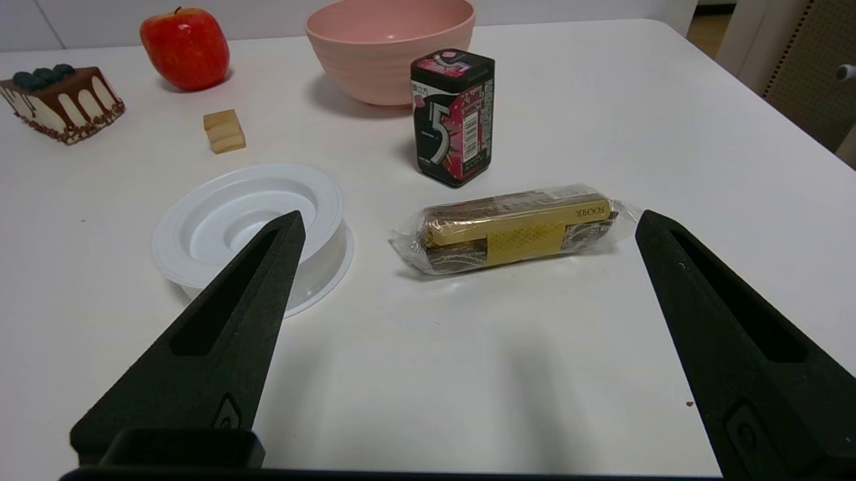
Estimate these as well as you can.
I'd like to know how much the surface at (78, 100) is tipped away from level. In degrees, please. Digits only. 83
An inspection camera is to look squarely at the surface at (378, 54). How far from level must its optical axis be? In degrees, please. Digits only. 18
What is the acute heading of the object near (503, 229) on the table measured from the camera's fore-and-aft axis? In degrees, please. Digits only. 88
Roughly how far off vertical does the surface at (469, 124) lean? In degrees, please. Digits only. 2
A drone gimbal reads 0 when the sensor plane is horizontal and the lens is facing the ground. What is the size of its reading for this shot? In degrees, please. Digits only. 47
